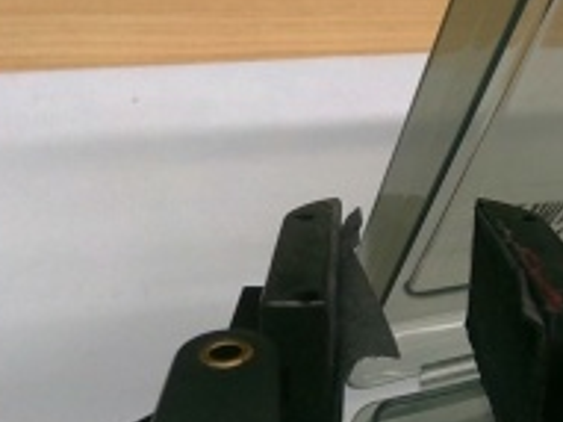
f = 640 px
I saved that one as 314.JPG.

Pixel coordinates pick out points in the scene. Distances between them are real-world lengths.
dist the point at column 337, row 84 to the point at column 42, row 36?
11.1 cm

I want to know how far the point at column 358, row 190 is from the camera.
20.3 cm

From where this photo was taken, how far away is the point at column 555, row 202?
13.5 cm

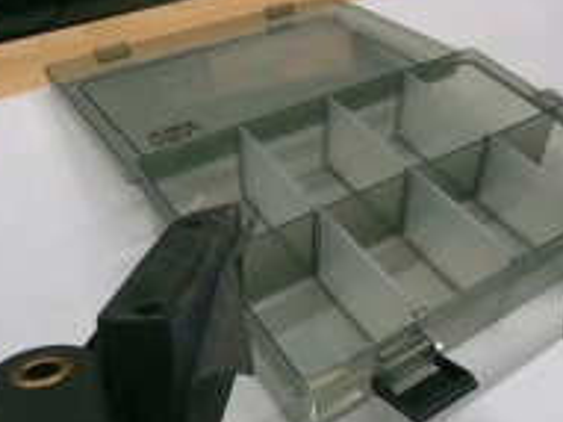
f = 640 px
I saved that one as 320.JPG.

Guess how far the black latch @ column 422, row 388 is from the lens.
20.9 cm

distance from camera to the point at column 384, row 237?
29.5 cm

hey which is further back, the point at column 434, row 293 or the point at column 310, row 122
the point at column 310, row 122

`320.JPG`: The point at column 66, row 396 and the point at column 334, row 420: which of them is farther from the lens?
the point at column 334, row 420

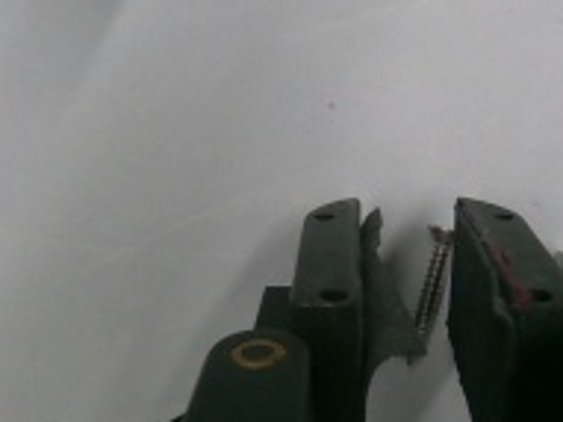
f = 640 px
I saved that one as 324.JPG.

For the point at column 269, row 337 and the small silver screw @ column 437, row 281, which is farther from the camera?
the small silver screw @ column 437, row 281

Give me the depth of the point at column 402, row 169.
11.2 cm

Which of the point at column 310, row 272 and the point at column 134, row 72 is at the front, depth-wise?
the point at column 310, row 272

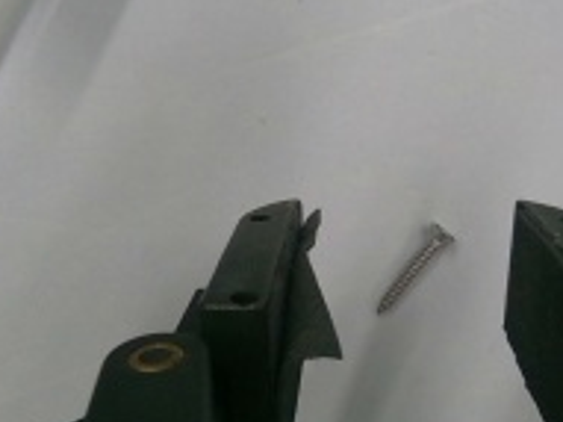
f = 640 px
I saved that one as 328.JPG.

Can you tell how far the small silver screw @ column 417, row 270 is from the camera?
14.5 cm

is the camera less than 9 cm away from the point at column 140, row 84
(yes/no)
no

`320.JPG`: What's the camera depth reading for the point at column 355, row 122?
29.9 cm

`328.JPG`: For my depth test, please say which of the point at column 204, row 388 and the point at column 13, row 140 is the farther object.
the point at column 13, row 140

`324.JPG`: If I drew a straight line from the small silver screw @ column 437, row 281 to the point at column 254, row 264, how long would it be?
3.2 cm

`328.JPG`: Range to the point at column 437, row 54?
15.3 cm

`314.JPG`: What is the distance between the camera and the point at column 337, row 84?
23.1 cm

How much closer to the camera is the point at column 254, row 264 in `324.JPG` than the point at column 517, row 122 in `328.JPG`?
3.8 cm

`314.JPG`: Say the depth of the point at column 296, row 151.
20.8 cm

